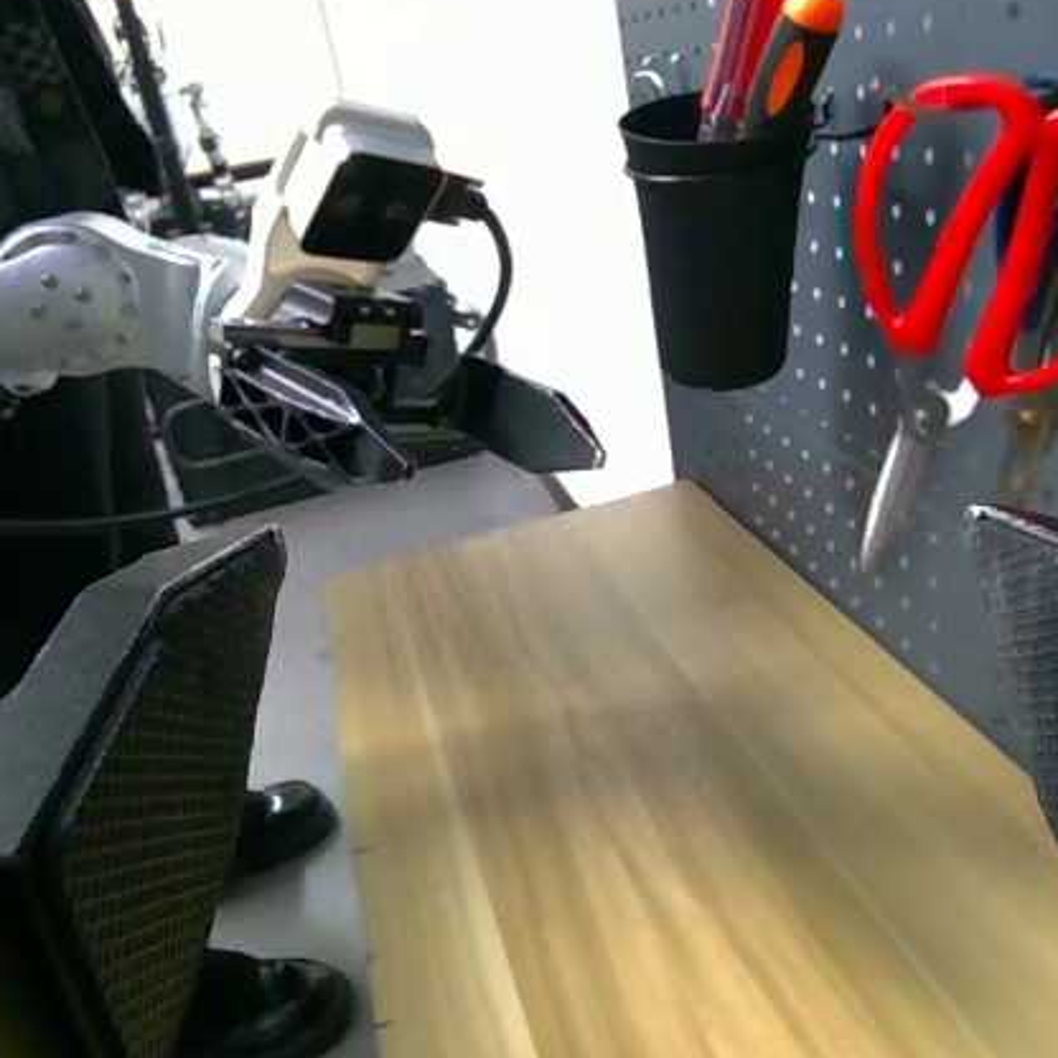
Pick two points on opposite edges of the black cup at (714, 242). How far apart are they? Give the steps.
Actual span: about 6.4 cm
Opposite edges: (644, 235), (793, 252)
Span in pixels = sqrt((793 - 644)^2 + (252 - 235)^2) = 150 px
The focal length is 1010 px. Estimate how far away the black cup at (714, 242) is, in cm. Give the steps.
Distance from the camera = focal length * actual span / span in pixels = 1010 * 6.4 / 150 = 43.1 cm
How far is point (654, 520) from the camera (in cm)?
71.9
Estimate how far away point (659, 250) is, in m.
0.440
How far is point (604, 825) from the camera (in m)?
0.444
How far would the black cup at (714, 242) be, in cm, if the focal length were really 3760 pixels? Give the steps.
Distance from the camera = focal length * actual span / span in pixels = 3760 * 6.4 / 150 = 160.4 cm
